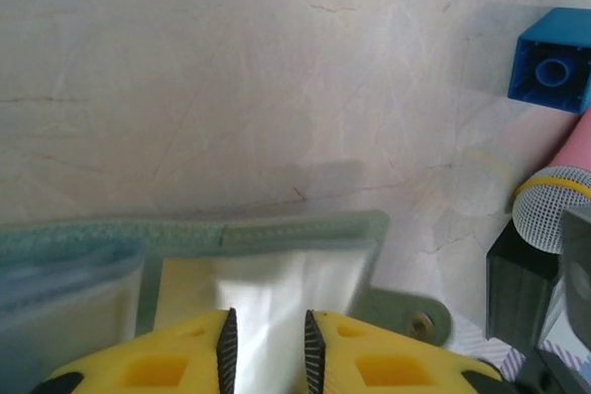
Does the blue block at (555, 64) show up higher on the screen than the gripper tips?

yes

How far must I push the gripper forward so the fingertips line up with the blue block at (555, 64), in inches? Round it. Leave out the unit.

4

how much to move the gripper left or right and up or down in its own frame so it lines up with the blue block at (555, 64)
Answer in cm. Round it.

right by 13, then up by 4

